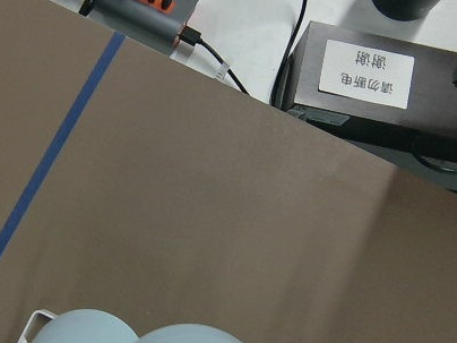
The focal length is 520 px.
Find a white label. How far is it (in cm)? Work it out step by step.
Pixel: (370, 75)
Opposite edges: (322, 65), (410, 82)
Size in pixels = sqrt((410 - 322)**2 + (82 - 65)**2) = 90 px
True size ~ 7.9 cm
Depth = focal length * true size / size in pixels = 520 * 7.9 / 90 = 45.6 cm
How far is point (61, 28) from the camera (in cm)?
43.7
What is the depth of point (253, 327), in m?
0.402
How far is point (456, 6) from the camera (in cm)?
54.7
